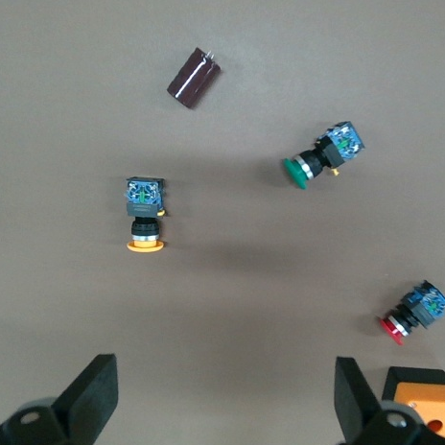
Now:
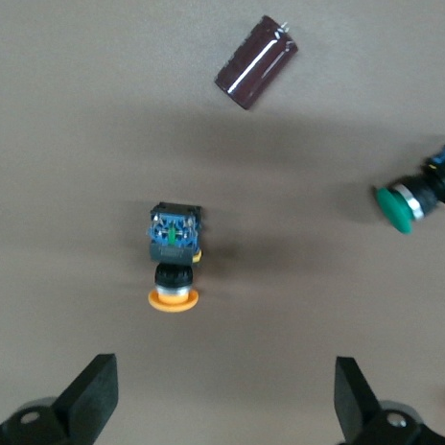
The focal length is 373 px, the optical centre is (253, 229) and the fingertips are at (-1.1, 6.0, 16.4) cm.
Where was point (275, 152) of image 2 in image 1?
[213, 139]
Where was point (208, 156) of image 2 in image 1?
[166, 143]
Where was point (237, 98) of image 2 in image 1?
[182, 101]
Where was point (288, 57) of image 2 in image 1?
[214, 73]
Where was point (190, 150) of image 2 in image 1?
[153, 139]
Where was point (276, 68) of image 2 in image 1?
[208, 81]
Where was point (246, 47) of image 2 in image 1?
[186, 68]
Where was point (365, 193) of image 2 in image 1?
[278, 164]
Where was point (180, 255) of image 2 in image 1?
[148, 209]
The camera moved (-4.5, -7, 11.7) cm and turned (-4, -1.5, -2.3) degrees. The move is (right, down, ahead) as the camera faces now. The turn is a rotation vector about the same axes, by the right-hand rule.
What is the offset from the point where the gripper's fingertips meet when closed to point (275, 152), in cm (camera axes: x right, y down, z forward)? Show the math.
Match in image 1: (213, 139)
Lens distortion: small
Without the rotation = (213, 139) rotated by (4, 1.5, 2.3) degrees = (226, 110)
Disparity in x = 226 - 275 = -49 px
Pixels from centre = 226 - 253 = -27 px
Depth = (focal length * move right - pixels from centre * move ahead) / disparity = (373 * (-4.5) - (-27) * 11.7) / (-49) = (-1678.5 - (-315.9)) / (-49) = -1362.6 / (-49) = 27.8 cm
Right of the camera = (x - centre x) * depth / focal length = (275 - 253) * 27.8 / 373 = 1.6 cm
Down from the camera = (y - centre y) * depth / focal length = (152 - 229) * 27.8 / 373 = -5.7 cm
From the fingertips = (right, down, depth) - fingertips = (1.6, -5.7, 27.8) - (-1.1, 6.0, 16.4) = (2.7, -11.7, 11.4) cm
Would the fingertips close on that exact spot? no
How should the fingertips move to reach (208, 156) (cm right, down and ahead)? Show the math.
Match in image 1: (166, 143)
Lens distortion: small
Without the rotation = (166, 143) rotated by (4, 1.5, 2.3) degrees = (179, 112)
Disparity in y = 112 - 156 = -44 px
Pixels from centre = 112 - 229 = -117 px
Depth = (focal length * move down - pixels from centre * move ahead) / disparity = (373 * (-7) - (-117) * 11.7) / (-44) = (-2611 - (-1368.9)) / (-44) = -1242.1 / (-44) = 28.2 cm
Right of the camera = (x - centre x) * depth / focal length = (208 - 253) * 28.2 / 373 = -3.4 cm
Down from the camera = (y - centre y) * depth / focal length = (156 - 229) * 28.2 / 373 = -5.5 cm
From the fingertips = (right, down, depth) - fingertips = (-3.4, -5.5, 28.2) - (-1.1, 6.0, 16.4) = (-2.3, -11.5, 11.8) cm
Would the fingertips close on that exact spot? no
